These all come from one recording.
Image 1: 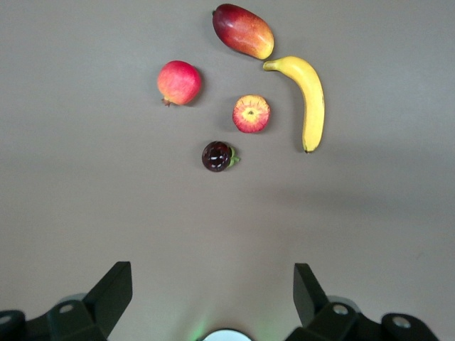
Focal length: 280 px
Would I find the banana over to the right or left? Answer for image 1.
right
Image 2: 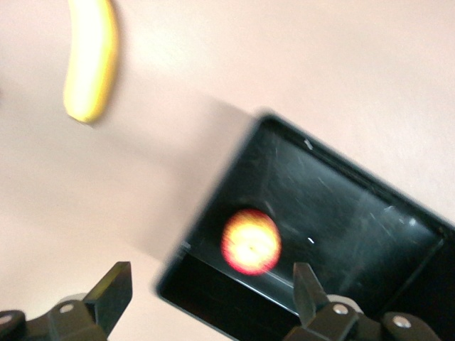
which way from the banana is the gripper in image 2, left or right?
right
